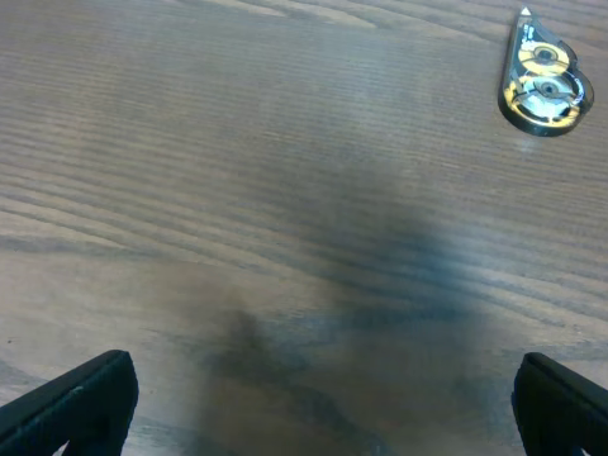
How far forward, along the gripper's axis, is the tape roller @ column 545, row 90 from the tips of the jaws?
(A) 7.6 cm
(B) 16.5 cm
(B)
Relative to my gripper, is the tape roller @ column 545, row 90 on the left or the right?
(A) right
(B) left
(A)
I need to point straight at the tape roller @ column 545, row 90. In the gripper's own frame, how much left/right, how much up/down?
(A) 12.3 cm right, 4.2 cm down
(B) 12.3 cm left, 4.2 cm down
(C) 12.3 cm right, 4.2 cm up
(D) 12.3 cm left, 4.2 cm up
(C)
